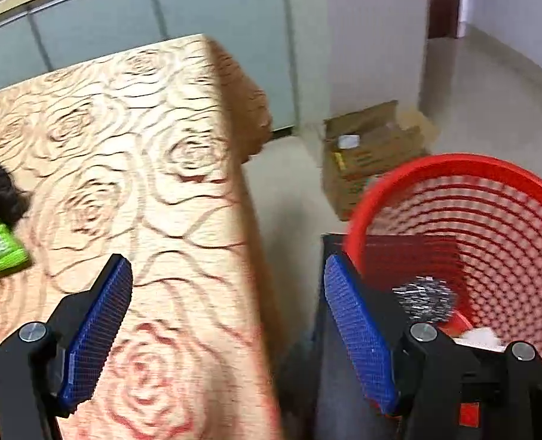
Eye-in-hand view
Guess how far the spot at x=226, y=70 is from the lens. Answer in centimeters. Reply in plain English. Close to 51.9 centimeters.
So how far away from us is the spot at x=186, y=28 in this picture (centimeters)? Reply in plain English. Around 93.0 centimeters.
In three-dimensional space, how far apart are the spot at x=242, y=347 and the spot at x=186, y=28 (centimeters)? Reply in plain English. Just about 99.0 centimeters.
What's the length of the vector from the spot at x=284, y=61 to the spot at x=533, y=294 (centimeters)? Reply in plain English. Roughly 104.9 centimeters in a straight line.
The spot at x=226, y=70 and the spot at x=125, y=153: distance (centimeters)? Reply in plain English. The distance is about 28.4 centimeters.
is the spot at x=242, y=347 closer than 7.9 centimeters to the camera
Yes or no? no
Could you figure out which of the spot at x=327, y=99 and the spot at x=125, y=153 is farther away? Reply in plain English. The farther one is the spot at x=327, y=99.
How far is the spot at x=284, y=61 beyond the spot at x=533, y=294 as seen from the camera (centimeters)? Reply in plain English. My estimate is 85.1 centimeters.
